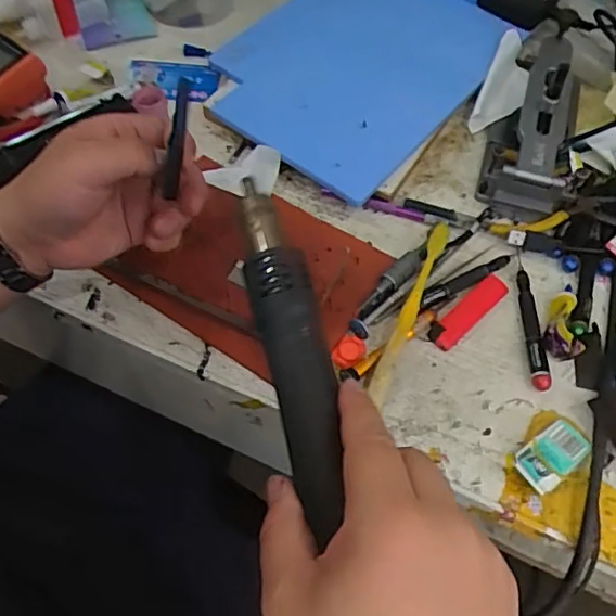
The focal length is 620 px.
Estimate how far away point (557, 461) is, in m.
0.429
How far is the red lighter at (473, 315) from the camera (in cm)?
49.3
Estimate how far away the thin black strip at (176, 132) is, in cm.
39.6
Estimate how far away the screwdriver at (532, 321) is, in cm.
48.7
